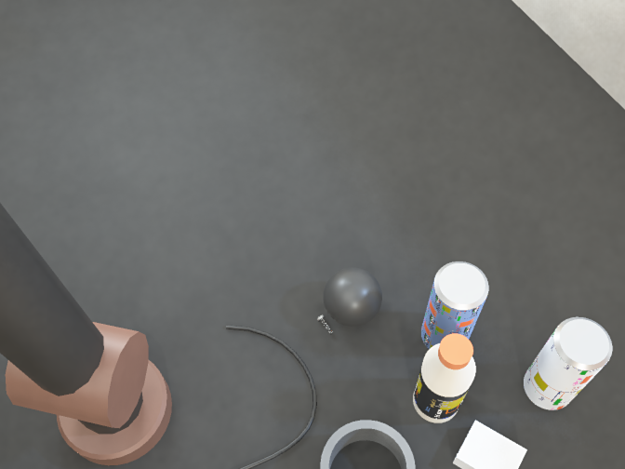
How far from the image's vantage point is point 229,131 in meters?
0.973

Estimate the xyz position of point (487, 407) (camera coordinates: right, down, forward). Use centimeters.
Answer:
(18.9, 18.6, 77.3)

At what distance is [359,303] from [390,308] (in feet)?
0.240

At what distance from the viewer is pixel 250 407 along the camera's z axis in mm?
780

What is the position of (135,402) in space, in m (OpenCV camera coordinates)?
(-0.170, 0.162, 0.684)

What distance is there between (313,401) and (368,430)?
0.258ft

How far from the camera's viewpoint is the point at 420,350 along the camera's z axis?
2.650 ft

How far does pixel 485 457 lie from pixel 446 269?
7.66 inches

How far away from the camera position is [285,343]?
0.812 m

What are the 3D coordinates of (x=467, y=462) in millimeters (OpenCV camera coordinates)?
(156, 228, 719)

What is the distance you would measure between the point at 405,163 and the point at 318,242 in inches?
6.47

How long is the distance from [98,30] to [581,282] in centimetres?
77.6

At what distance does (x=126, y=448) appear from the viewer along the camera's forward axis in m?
0.726

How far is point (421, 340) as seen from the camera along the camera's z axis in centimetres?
81.4

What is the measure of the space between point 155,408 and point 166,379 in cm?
5.6

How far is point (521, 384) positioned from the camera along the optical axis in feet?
2.574

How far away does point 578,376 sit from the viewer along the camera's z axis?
2.204 ft

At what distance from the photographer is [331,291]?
2.576 ft
